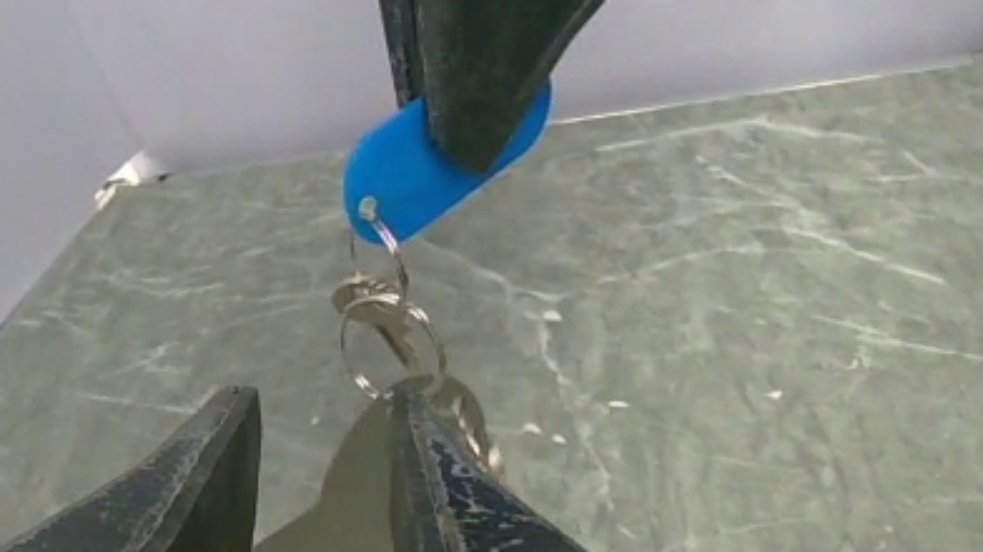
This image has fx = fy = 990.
whats the distance to the blue-tagged key from the gripper fingers
I need it in centimeters.
Answer: 4.3 cm, roughly.
